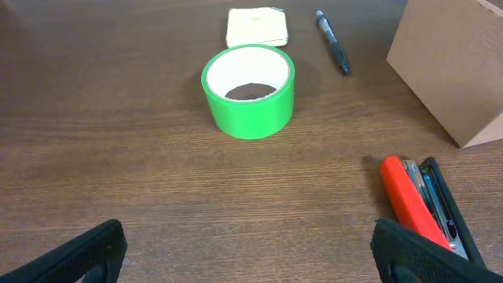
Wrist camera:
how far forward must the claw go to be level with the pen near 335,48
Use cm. I'd say 26.6 cm.
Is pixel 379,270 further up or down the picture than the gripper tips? Pixel 379,270 is further down in the picture.
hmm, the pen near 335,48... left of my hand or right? The answer is right.
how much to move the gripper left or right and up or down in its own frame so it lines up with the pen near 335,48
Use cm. You'd move 10.4 cm to the right and 3.8 cm up.
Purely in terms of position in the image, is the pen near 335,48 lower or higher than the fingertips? The pen near 335,48 is higher in the image.
